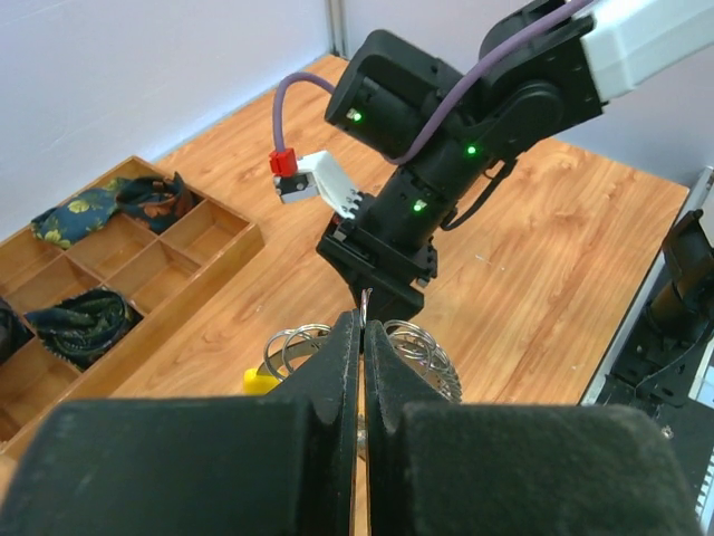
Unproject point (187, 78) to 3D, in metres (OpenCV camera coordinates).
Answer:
(-0.294, -0.323, 0.722)

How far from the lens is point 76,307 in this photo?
1.524 ft

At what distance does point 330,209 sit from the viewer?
63.2 centimetres

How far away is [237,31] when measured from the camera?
0.752m

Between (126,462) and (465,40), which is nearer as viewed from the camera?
(126,462)

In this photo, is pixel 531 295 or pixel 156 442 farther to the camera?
pixel 531 295

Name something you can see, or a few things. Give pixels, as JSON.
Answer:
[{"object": "ring", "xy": [426, 350]}]

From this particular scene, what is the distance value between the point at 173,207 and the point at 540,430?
585 millimetres

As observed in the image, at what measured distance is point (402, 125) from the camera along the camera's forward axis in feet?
0.978

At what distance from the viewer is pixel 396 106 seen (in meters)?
0.292

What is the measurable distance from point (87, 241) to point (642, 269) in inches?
27.92

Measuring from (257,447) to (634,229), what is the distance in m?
0.670

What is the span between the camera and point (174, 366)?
493 millimetres

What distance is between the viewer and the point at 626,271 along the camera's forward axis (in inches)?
21.39

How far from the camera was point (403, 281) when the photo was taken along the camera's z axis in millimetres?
368

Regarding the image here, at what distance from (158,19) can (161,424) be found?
779 mm

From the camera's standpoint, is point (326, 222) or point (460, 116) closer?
point (460, 116)

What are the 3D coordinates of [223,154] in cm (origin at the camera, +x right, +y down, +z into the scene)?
(-23.4, -19.5, 72.4)
